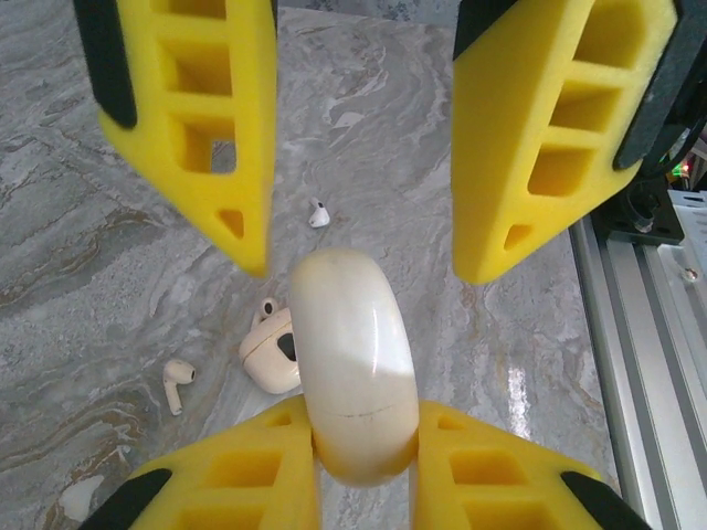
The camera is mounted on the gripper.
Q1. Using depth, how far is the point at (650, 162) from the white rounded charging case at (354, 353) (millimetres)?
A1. about 408 mm

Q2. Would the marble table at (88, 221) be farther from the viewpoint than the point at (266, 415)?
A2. yep

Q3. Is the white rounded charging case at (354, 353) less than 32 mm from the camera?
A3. nope

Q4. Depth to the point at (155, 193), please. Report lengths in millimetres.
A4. about 356 mm

